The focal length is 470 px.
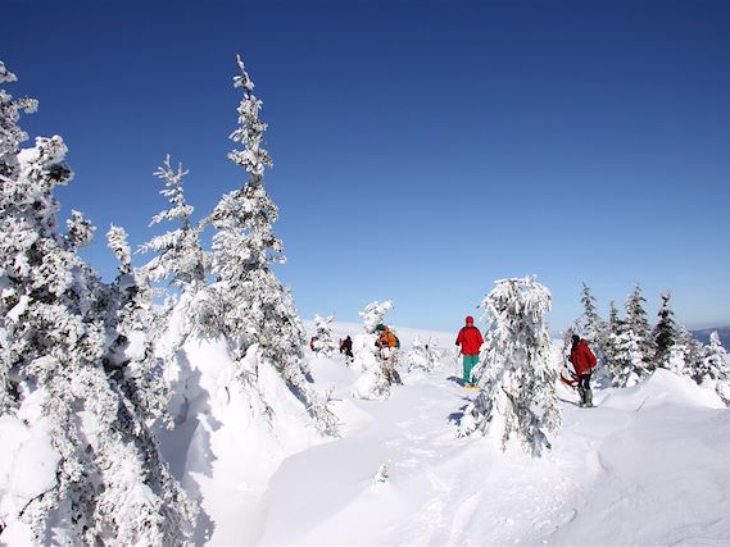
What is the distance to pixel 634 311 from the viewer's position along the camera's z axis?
39.0 meters

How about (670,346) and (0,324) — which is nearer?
(0,324)

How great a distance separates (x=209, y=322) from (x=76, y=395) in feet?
22.1

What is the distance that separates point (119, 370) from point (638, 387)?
51.2 feet

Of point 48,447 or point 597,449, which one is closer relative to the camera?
point 48,447

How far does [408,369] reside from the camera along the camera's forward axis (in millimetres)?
32894

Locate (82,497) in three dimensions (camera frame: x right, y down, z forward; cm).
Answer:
(-446, 354, 737)

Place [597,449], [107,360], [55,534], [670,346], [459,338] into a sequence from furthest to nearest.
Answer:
[670,346] → [459,338] → [597,449] → [107,360] → [55,534]

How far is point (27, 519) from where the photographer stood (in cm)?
641

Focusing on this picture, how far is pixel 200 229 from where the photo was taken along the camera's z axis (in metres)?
14.4

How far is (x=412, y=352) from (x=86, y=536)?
1065 inches

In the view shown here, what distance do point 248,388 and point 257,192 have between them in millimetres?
5926

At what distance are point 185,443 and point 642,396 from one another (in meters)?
13.6

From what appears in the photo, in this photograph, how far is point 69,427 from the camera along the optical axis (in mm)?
7197

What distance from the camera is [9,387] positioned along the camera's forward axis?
742 cm

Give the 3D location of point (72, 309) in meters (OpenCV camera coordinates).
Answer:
(-4.69, 0.57, 7.48)

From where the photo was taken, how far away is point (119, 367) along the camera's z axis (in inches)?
330

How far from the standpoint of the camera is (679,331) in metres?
37.2

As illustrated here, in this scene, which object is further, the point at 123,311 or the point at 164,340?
the point at 164,340

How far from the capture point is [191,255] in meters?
14.4

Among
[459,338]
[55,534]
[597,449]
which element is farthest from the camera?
[459,338]

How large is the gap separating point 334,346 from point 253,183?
32538 mm

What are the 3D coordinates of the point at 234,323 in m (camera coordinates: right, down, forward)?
(-4.03, 1.54, 14.45)
